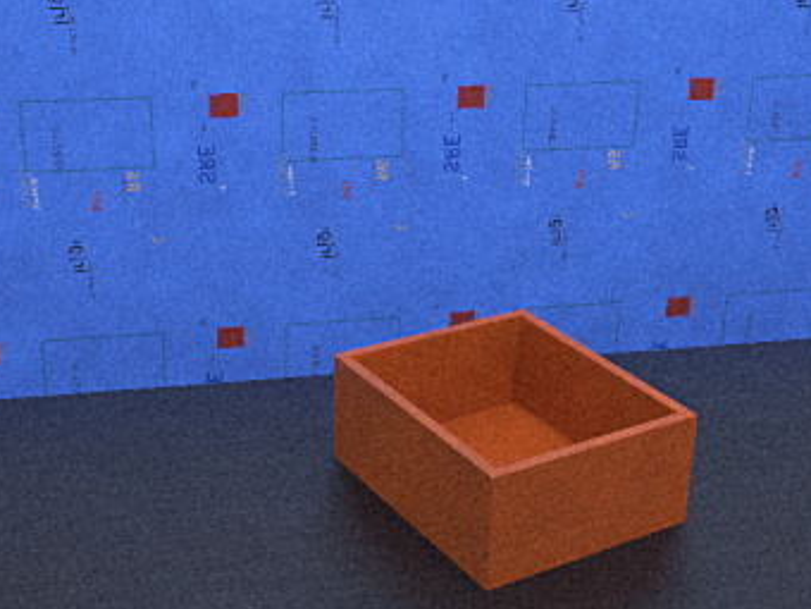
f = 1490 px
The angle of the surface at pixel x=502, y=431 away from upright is 90 degrees.
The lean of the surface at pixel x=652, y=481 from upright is 0 degrees.
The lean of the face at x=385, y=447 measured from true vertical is 0 degrees.
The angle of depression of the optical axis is 24 degrees.
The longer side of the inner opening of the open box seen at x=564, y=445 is 0.159 meters.
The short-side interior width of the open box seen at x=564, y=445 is 0.130 meters.
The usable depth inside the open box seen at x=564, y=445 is 0.065 meters.
